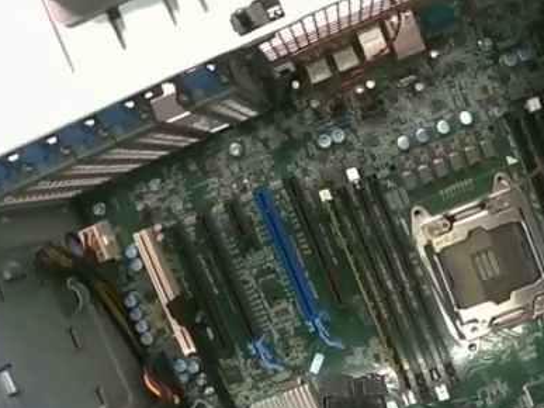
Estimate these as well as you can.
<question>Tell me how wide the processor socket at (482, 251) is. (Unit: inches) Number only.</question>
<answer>2.9</answer>
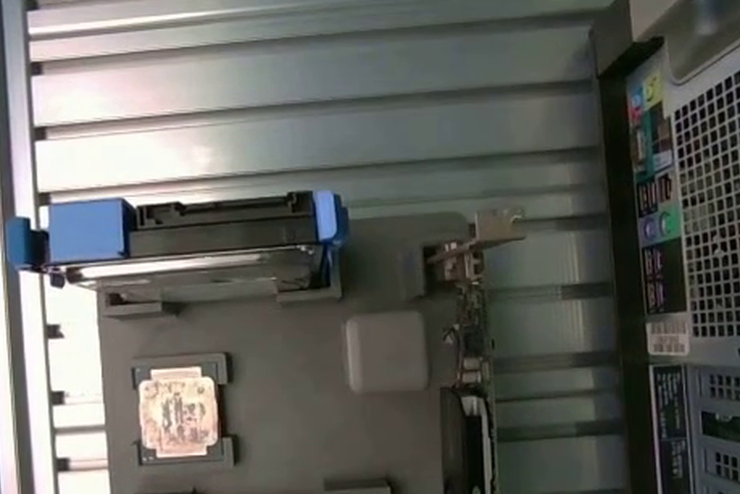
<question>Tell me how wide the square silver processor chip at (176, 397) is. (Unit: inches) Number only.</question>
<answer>1.7</answer>
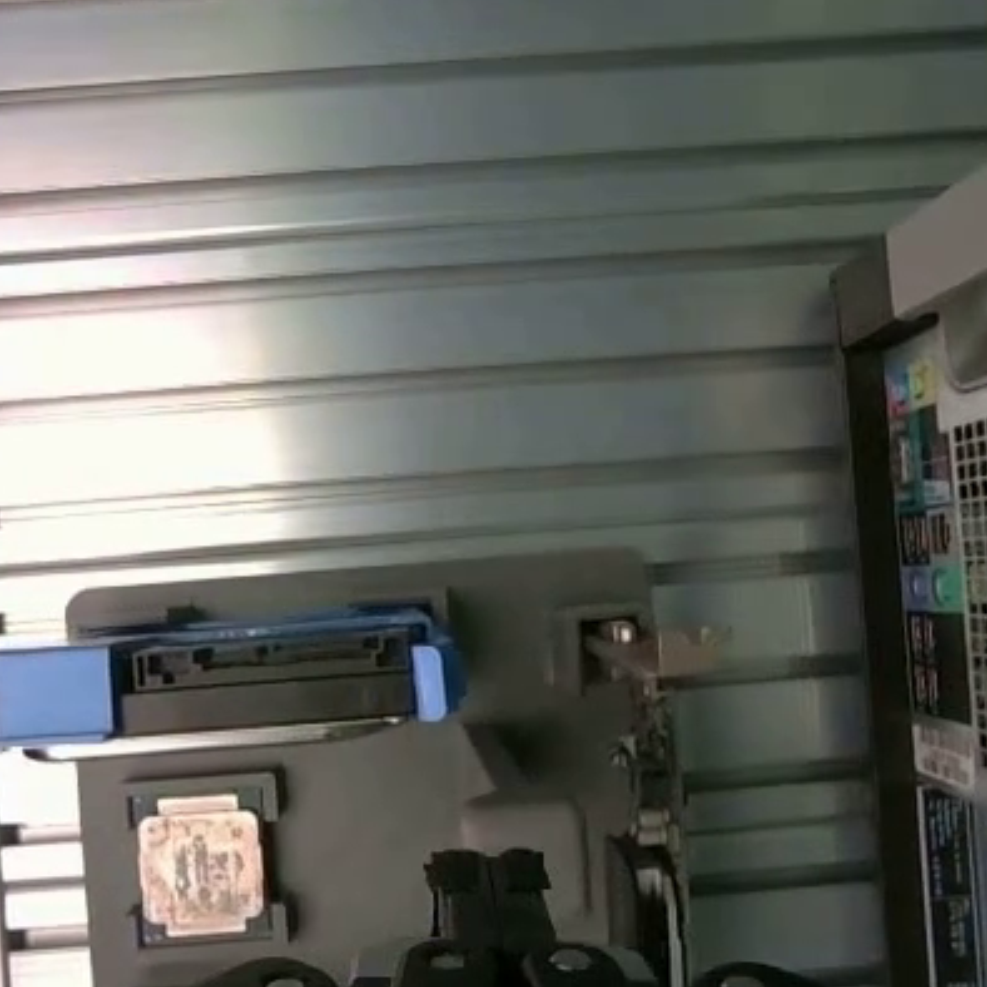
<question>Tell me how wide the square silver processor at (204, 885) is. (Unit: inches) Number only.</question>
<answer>1.7</answer>
